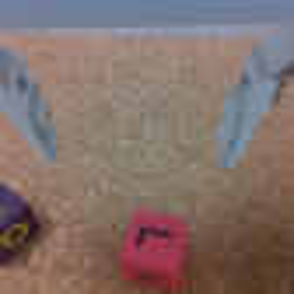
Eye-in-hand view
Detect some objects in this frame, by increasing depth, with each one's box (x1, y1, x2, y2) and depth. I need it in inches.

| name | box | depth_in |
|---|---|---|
| red letter cube | [119, 210, 189, 290] | 8.3 |
| purple letter cube | [0, 186, 38, 262] | 9.1 |

